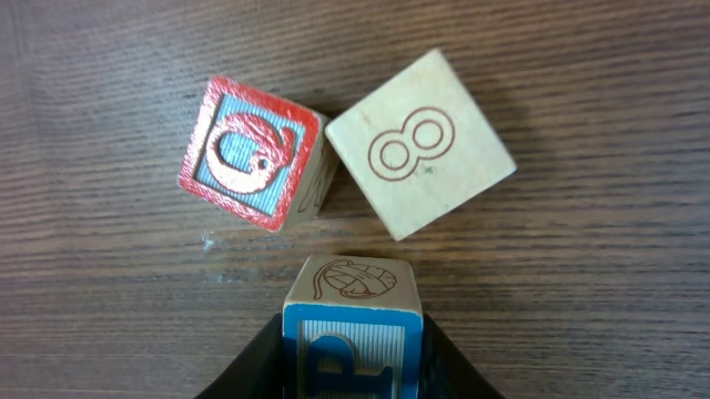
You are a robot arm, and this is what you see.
Please report the up or down distance, in the wrist camera image, between the gripper's pointing line and the red-faced cube. Use mm. No need to be exact. Answer in JSON. Positive means up.
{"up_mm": 44}
Camera distance of the red-faced cube (mm)? No need to be exact. Answer in JSON.
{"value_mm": 83}
With respect to the gripper, is the red-faced cube located on the left or on the right? Answer in JSON.
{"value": "left"}
